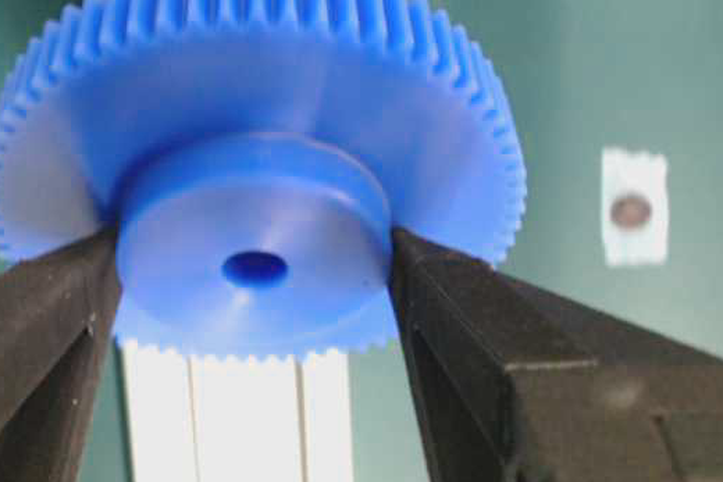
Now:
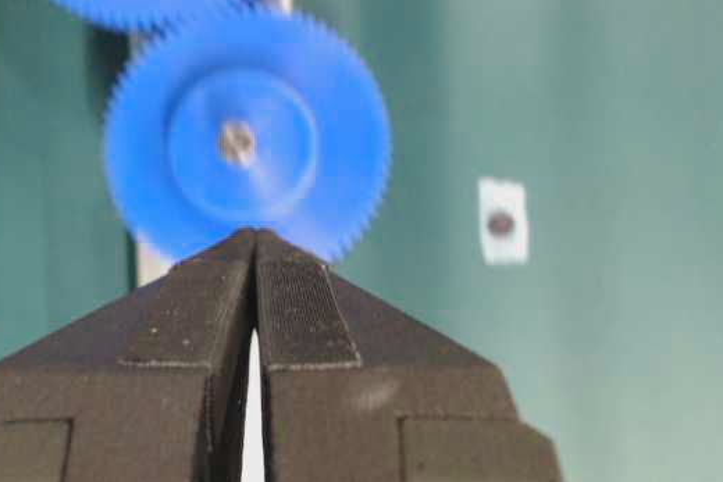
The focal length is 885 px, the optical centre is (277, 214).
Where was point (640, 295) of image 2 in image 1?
out of view
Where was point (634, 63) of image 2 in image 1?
out of view
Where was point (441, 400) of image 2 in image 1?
on the gripper
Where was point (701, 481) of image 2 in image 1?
out of view
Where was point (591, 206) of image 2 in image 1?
out of view
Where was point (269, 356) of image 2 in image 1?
on the gripper
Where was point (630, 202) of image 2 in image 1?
out of view
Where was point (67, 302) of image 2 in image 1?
hidden
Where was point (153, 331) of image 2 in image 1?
on the gripper
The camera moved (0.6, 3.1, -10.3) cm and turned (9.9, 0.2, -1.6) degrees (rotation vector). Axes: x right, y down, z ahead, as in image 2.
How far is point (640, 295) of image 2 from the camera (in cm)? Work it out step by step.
In image 1: out of view, so can't triangulate
Estimated depth ~ 34.0 cm
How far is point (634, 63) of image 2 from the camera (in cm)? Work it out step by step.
In image 1: out of view, so can't triangulate
Estimated depth ~ 35.0 cm
